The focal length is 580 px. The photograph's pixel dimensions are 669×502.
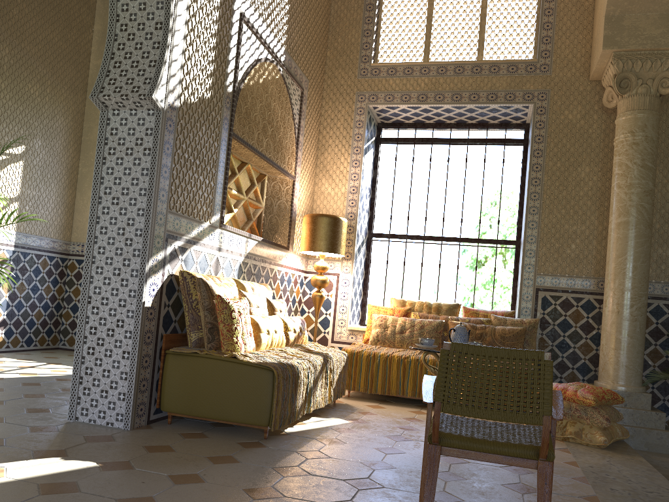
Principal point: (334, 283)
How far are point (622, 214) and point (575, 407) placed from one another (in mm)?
3097

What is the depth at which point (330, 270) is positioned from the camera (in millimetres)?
10278

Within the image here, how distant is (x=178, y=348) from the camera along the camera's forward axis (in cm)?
593

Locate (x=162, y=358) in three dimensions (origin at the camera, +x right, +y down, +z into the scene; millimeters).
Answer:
(-1750, 764, 5882)

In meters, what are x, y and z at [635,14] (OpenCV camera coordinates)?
(4.26, -3.81, 8.19)

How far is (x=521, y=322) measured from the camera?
29.4 feet

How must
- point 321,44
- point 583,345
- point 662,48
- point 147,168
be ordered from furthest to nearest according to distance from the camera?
point 321,44, point 583,345, point 662,48, point 147,168

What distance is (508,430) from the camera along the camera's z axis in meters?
3.76

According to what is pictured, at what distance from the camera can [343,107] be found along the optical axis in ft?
34.2

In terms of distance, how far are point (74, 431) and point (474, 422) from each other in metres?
3.62

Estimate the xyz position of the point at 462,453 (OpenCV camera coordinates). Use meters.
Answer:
(0.77, 1.02, 3.49)

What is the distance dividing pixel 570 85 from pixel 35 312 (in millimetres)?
10354

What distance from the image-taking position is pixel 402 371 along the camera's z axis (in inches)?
334

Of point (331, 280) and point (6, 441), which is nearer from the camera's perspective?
point (6, 441)

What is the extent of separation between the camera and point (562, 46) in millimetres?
9496

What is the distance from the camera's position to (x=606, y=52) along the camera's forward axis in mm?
8352

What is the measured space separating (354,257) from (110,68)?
17.8 ft

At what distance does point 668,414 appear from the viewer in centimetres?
877

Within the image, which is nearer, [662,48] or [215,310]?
[215,310]

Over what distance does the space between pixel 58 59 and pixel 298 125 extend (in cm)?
525

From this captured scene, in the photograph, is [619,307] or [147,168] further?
[619,307]

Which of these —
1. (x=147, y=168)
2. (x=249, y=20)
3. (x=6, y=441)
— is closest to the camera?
(x=6, y=441)

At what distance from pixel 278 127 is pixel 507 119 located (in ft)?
14.4
